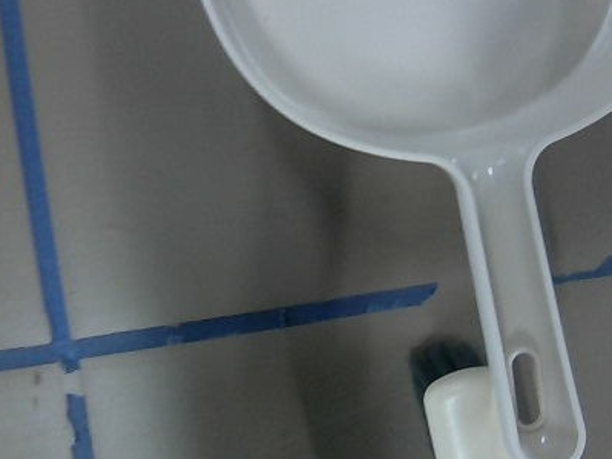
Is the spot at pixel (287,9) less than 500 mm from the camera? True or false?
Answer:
True.
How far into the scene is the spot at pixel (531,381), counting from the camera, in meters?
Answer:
I'd estimate 0.282 m.
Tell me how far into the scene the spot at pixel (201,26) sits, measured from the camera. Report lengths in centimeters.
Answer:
Estimated at 34.5 cm.
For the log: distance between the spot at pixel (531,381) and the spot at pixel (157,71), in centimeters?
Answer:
Best guess: 22.0 cm.
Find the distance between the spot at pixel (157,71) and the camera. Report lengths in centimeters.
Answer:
That's 34.4 cm.
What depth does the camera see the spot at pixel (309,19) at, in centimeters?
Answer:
I'd estimate 34.7 cm.
